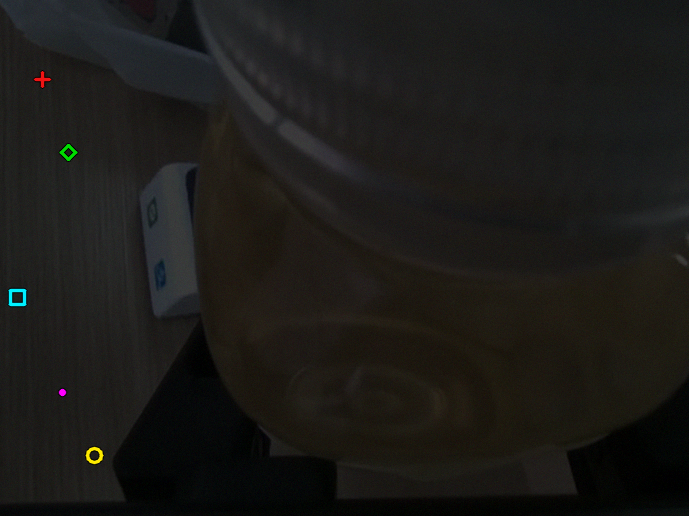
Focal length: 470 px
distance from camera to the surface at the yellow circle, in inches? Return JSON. {"estimate_in": 10.9}
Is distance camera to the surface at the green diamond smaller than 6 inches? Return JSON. {"estimate": false}
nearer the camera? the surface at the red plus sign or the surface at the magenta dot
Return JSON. {"estimate": "surface at the magenta dot"}
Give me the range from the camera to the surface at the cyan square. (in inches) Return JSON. {"estimate_in": 11.0}
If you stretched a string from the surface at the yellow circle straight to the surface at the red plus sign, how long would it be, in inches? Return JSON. {"estimate_in": 9.9}
